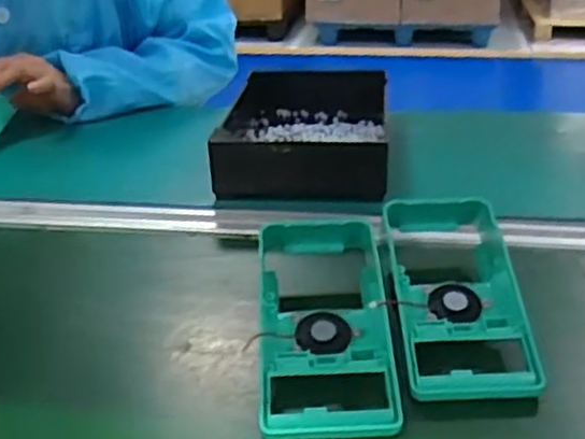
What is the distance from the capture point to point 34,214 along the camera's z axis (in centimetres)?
70.1

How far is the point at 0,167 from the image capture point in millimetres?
878

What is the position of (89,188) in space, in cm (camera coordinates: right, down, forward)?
(-25.5, -3.9, 98.3)

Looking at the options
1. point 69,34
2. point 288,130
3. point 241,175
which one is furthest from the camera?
point 69,34

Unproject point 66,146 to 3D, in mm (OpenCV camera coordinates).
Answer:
(-276, -88, 955)

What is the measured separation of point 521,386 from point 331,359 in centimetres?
11.2

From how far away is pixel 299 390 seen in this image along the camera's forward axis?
47.9cm

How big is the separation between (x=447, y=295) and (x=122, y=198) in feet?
1.98

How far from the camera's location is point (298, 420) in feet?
1.42

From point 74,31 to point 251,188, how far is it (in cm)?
43.8

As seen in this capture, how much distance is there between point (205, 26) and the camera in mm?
1065

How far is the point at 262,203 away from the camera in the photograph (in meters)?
0.70

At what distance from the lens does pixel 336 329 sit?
48.7cm

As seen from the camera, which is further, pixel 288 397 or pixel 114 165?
pixel 114 165

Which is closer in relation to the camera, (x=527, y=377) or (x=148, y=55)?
(x=527, y=377)

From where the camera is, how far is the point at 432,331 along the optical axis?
49.2cm

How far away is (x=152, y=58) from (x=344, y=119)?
0.936 feet

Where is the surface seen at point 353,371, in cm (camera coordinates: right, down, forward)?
(3.6, 9.0, 46.2)

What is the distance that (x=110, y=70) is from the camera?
3.136 ft

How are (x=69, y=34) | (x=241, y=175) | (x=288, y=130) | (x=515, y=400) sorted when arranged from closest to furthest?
(x=515, y=400) → (x=241, y=175) → (x=288, y=130) → (x=69, y=34)

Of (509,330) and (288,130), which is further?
(288,130)

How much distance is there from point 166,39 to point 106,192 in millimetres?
218

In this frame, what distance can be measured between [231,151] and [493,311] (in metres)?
0.29
